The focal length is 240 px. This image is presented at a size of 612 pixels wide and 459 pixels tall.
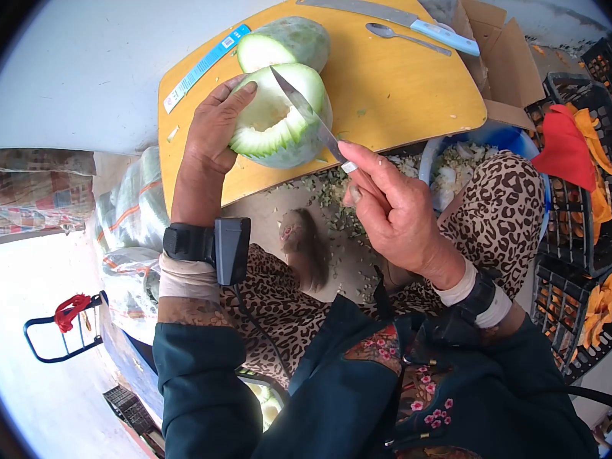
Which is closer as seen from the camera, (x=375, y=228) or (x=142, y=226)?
(x=375, y=228)

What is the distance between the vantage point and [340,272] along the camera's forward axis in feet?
2.089

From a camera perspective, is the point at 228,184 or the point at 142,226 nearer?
the point at 228,184

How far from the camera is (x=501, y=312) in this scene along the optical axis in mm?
189

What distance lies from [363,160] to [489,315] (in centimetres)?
22.4

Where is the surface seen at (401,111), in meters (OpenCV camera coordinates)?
(0.132, -0.170, 0.283)

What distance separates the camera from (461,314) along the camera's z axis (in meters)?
0.202

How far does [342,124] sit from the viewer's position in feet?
1.014

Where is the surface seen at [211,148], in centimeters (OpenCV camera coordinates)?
(-9.7, -8.3, 21.6)

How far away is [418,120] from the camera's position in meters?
0.277

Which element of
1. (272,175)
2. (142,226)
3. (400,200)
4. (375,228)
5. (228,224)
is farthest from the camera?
(142,226)

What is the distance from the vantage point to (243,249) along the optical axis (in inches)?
9.21

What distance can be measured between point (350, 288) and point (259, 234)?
0.312m

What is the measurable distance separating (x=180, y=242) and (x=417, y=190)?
21.7 cm

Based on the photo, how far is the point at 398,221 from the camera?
0.186 m

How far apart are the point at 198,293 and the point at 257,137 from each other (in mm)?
169

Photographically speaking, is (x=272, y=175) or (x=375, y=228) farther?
(x=272, y=175)

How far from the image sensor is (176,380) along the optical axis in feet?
0.540

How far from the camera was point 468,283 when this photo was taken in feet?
0.632

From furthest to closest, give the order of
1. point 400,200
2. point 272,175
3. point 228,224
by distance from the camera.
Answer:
1. point 272,175
2. point 228,224
3. point 400,200

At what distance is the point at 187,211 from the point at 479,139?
0.652 m

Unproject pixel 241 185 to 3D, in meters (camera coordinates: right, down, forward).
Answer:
(-0.103, -0.070, 0.364)

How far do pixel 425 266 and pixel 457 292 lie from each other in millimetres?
55
